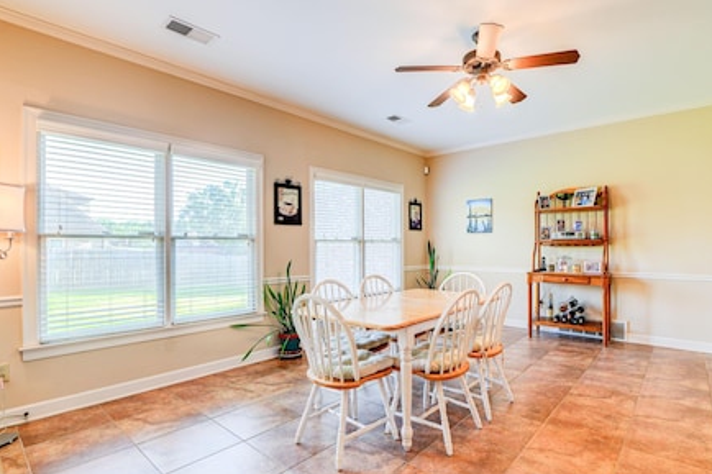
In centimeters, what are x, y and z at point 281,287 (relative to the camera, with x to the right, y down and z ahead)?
(-80, 57, 444)

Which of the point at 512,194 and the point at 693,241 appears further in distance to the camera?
the point at 512,194

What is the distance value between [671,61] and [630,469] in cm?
325

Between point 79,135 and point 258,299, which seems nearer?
point 79,135

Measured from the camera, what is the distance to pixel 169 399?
10.8 feet

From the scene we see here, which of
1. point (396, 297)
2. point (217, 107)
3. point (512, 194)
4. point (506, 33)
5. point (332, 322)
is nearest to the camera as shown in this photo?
point (332, 322)

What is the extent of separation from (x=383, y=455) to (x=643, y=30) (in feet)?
11.3

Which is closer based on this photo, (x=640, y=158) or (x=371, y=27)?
(x=371, y=27)

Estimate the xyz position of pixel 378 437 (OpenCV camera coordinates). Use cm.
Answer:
(16, 130, 251)

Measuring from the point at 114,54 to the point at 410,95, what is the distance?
262 centimetres

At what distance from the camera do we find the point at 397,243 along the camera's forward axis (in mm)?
6004

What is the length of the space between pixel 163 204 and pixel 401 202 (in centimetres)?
342

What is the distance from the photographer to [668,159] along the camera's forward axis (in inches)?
167

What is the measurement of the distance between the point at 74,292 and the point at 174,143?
1.45 metres

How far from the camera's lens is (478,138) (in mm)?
5603

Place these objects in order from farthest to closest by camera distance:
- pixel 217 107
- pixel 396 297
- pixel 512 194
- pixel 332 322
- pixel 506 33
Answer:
pixel 512 194
pixel 217 107
pixel 396 297
pixel 506 33
pixel 332 322

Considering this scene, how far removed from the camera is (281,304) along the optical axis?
4.35 m

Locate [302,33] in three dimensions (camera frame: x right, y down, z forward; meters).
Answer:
(-0.37, -1.51, 2.98)

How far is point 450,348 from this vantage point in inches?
95.2

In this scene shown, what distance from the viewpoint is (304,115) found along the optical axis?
467 centimetres

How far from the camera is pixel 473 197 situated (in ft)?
19.6

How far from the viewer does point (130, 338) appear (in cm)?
342

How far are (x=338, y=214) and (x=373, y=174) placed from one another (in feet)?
2.83
